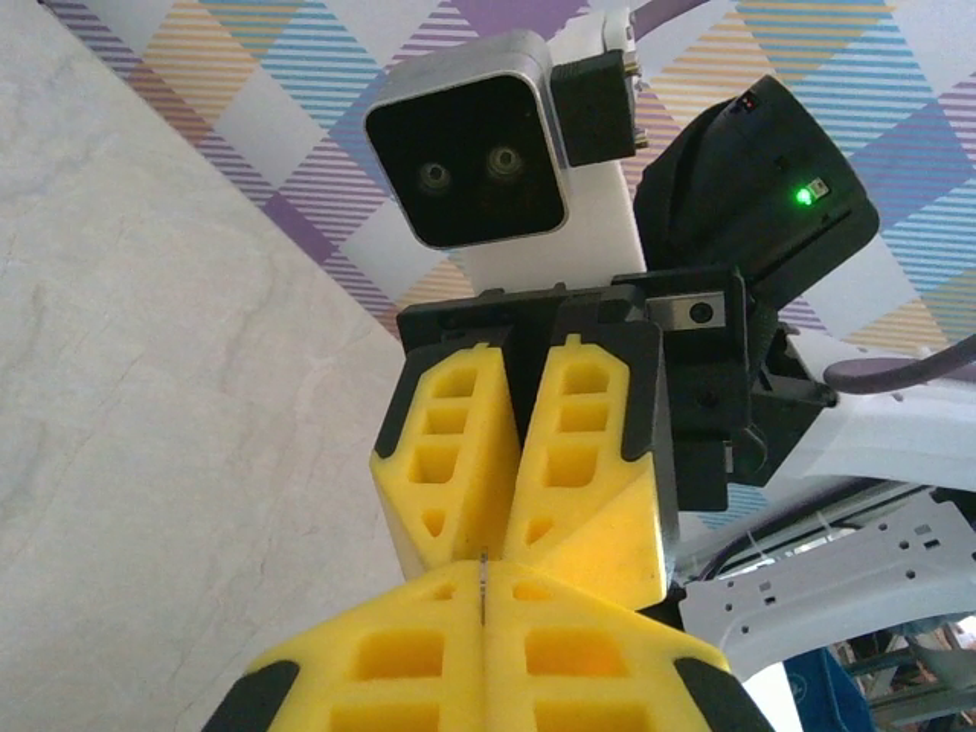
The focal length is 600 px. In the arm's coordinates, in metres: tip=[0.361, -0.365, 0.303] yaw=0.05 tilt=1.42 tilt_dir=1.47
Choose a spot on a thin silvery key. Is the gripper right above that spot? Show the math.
Thin silvery key: pixel (484, 586)
Where the gripper would land: below the image
Gap right in the image: about -0.009 m
Gap up in the image: about -0.007 m (measured in the arm's xy plane; from this camera angle, the point appears above the landing spot)
Image right, in the arm's axes = (cos(yaw), sin(yaw)) = (cos(0.05), sin(0.05)) = (0.999, 0.050)
Image up, in the arm's axes = (-sin(yaw), cos(yaw)) = (-0.050, 0.999)
Move = gap right * image right + gap up * image up = -0.009 * (0.999, 0.050) + (-0.007) * (-0.050, 0.999) = (-0.009, -0.007) m
Target = tip + move = (0.361, -0.365) + (-0.009, -0.007) = (0.352, -0.372) m
Distance to move = sqrt((-0.009)^2 + (-0.007)^2) = 0.011 m
Lined up (within 0.02 m)? 0.011 < 0.02, so yes
